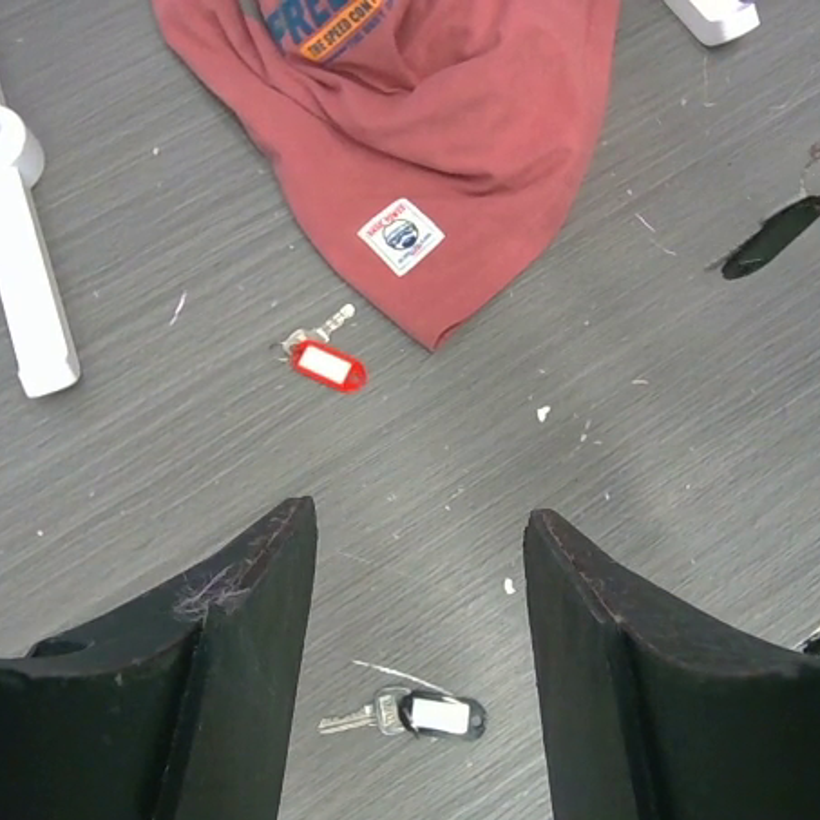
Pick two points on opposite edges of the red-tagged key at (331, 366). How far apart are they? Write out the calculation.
Real size ≈ 4.7 cm
Edge pixels: (296, 349), (364, 383)
Apparent size = √((364 - 296)² + (383 - 349)²) = 76 px
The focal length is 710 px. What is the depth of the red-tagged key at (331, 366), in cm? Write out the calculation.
Distance = focal length · real size / apparent size = 710 · 4.7 / 76 = 43.9 cm
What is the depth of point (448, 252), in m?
0.45
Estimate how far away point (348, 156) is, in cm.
47.2
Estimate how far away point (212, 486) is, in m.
0.42
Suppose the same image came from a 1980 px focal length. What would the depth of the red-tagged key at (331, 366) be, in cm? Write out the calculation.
Distance = focal length · real size / apparent size = 1980 · 4.7 / 76 = 122.4 cm
